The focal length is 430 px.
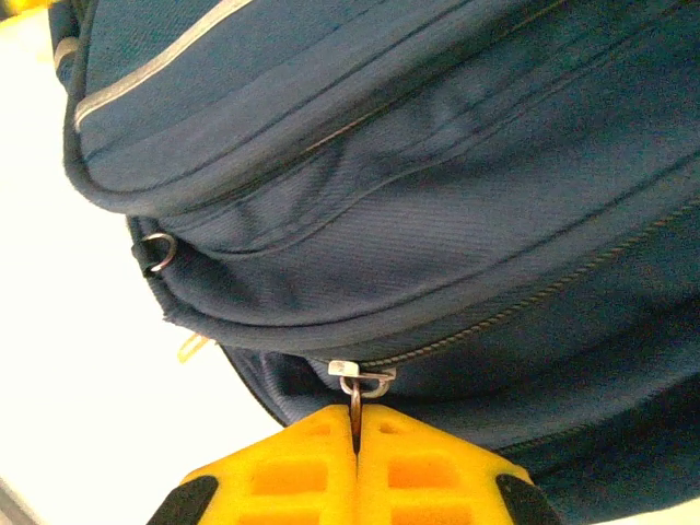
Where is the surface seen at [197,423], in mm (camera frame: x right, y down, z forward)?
(-84, 86, 234)

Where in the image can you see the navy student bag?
(439, 165)

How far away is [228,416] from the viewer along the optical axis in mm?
225

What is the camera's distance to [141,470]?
9.78 inches

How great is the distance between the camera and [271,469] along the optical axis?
70 millimetres

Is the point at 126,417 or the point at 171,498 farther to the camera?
the point at 126,417

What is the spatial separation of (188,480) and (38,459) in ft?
1.03

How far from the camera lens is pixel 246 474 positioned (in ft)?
0.21

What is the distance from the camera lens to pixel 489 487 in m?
0.06

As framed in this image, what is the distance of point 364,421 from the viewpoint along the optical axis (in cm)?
8.2

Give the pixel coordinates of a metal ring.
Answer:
[160,252]

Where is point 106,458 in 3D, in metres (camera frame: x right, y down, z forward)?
(-0.151, 0.118, 0.263)

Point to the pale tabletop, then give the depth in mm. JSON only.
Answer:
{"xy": [66, 362], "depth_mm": 291}

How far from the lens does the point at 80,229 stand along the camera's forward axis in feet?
0.99

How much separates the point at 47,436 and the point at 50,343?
0.06 metres

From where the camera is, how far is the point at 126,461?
25.5 cm

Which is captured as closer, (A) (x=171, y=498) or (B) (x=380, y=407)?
(A) (x=171, y=498)

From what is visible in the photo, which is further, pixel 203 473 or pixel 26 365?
pixel 26 365

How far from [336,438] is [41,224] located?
346mm

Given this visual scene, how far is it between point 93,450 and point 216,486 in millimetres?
266
